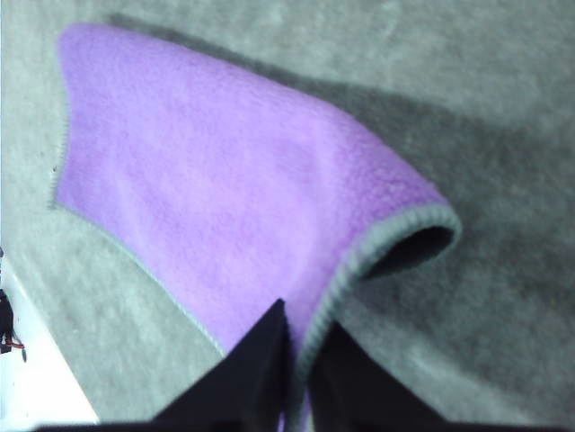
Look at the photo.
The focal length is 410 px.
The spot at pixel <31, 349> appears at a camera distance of 0.411 m.
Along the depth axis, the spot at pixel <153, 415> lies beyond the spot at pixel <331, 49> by 0.108 m.
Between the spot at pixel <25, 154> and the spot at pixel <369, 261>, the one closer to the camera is the spot at pixel <369, 261>.
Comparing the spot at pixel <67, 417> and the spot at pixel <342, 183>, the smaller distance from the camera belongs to the spot at pixel <342, 183>.
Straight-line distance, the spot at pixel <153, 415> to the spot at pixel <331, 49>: 0.228 m.
